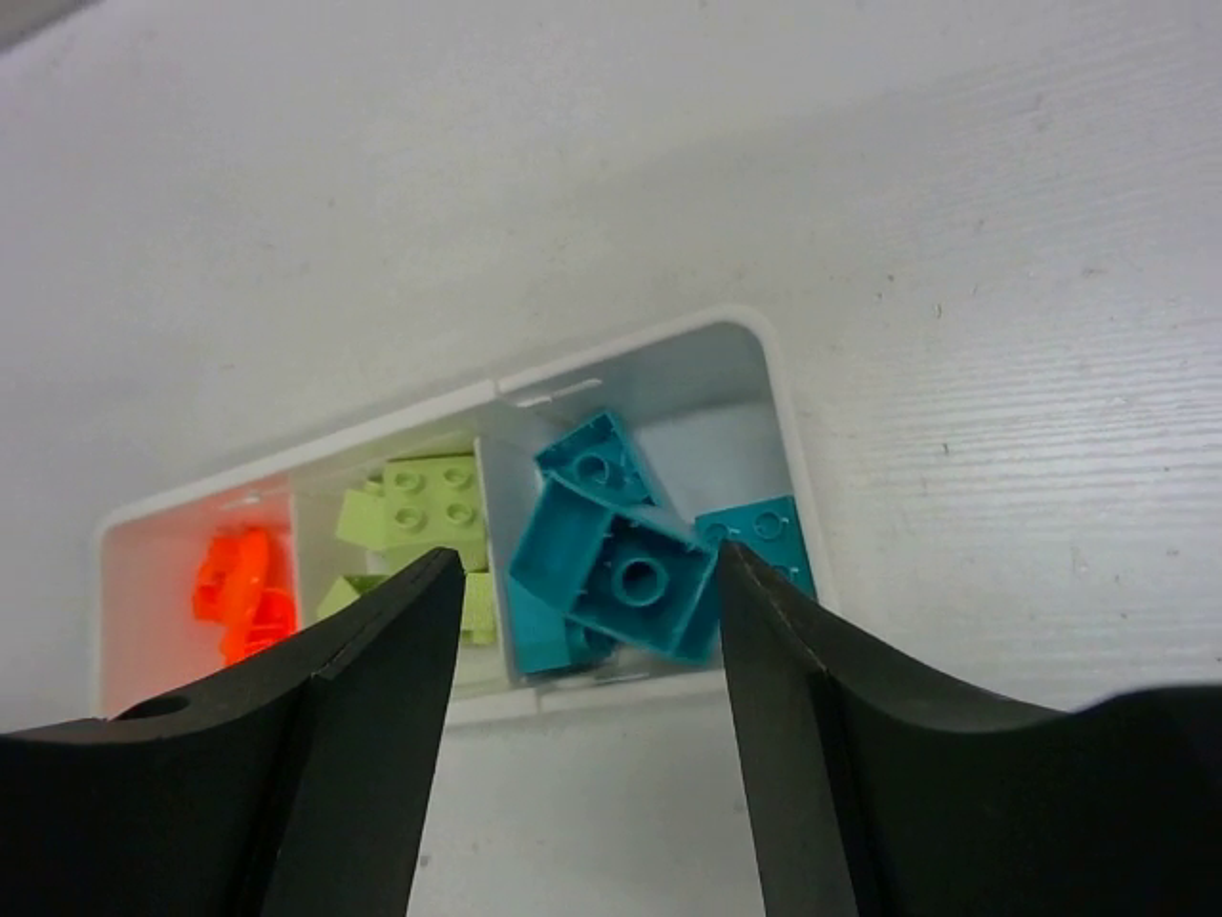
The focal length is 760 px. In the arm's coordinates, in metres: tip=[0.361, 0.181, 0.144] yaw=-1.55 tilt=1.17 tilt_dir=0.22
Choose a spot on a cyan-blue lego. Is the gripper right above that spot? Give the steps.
Cyan-blue lego: pixel (766, 526)
Spot straight below the gripper: (752, 598)
Gap right in the image ≈ 0.013 m
Gap up in the image ≈ 0.020 m
Image right, in the arm's axes = (cos(yaw), sin(yaw)) = (cos(-1.55), sin(-1.55)) = (0.021, -1.000)
Image up, in the arm's axes = (-sin(yaw), cos(yaw)) = (1.000, 0.021)
Move = gap right × image right + gap up × image up = 0.013 × (0.021, -1.000) + 0.020 × (1.000, 0.021) = (0.020, -0.013) m
Target = tip + move = (0.361, 0.181) + (0.020, -0.013) = (0.381, 0.168) m
Distance to move = √(0.020² + (-0.013)²) = 0.024 m
Lined up (within 0.02 m)? 0.024 ≥ 0.02, so no
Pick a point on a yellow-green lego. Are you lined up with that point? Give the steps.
Yellow-green lego: pixel (430, 495)
Spot straight below the gripper: (752, 598)
Gap right in the image ≈ -0.092 m
Gap up in the image ≈ 0.035 m
Image right, in the arm's axes = (cos(yaw), sin(yaw)) = (cos(-1.55), sin(-1.55)) = (0.021, -1.000)
Image up, in the arm's axes = (-sin(yaw), cos(yaw)) = (1.000, 0.021)
Move = gap right × image right + gap up × image up = -0.092 × (0.021, -1.000) + 0.035 × (1.000, 0.021) = (0.033, 0.093) m
Target = tip + move = (0.361, 0.181) + (0.033, 0.093) = (0.394, 0.274) m
Distance to move = √(0.033² + 0.093²) = 0.099 m
Lined up (within 0.02 m)? 0.099 ≥ 0.02, so no
